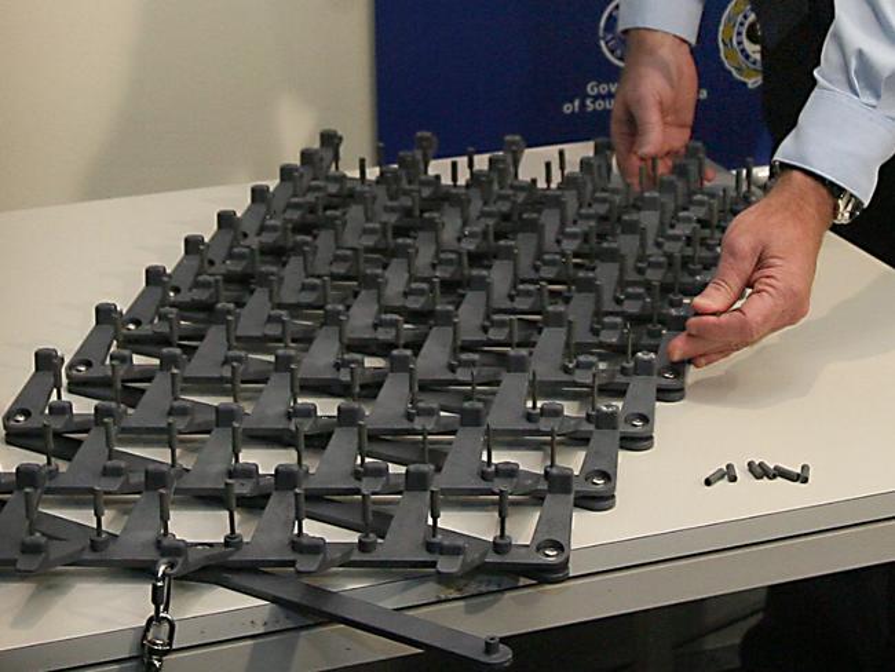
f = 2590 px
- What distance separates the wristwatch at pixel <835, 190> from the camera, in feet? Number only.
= 6.3
